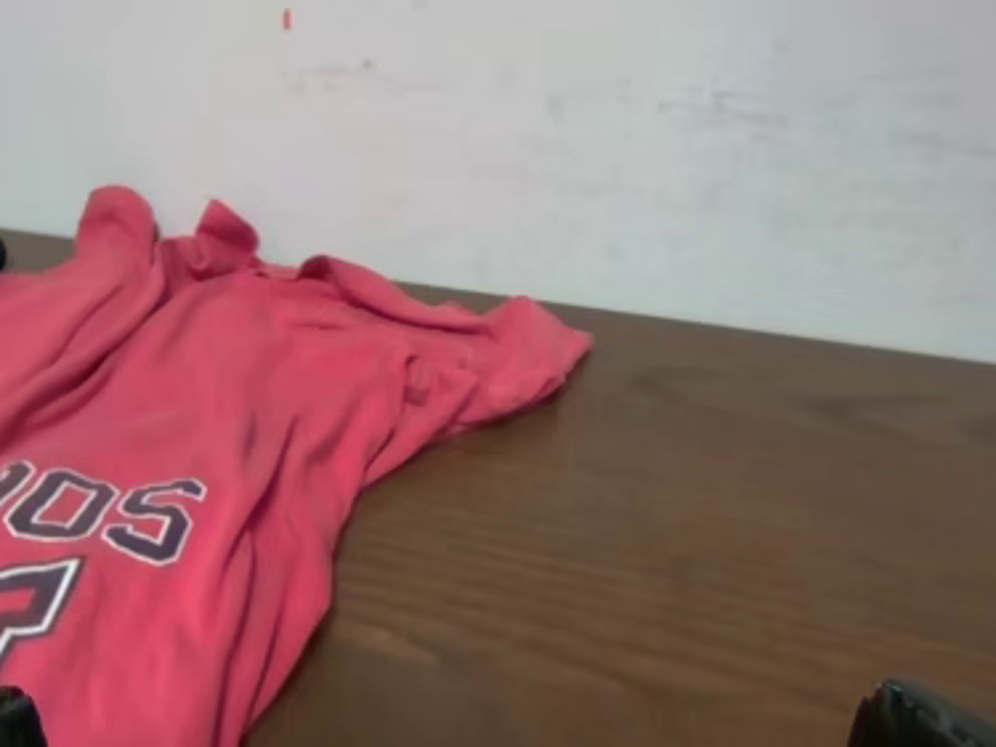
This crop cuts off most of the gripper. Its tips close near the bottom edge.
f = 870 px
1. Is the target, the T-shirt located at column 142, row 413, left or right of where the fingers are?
left
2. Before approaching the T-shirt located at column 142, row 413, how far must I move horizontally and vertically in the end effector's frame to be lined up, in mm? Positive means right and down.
-142, 98
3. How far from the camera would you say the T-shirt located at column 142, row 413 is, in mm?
395
